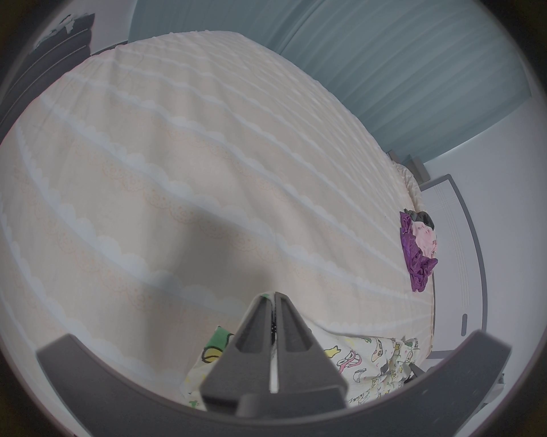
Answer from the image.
Quick one: depth of the point at 275,173? Use inches. Roughly is fine. Just the number. 8
the point at 256,280 vs the point at 369,244, which is further away point at 369,244
Estimate the distance between the camera and the point at 275,90. Use inches. Roughly is fine. Just the number. 12
In this image, which is closer: the point at 343,245 or the point at 205,335? point at 205,335
How far from the point at 275,90 is the point at 256,280? Use inches. Roughly is fine. Just the number. 17
Estimate how far from the lens the point at 139,174 is. Use inches. Roughly is fine. Just the number. 4
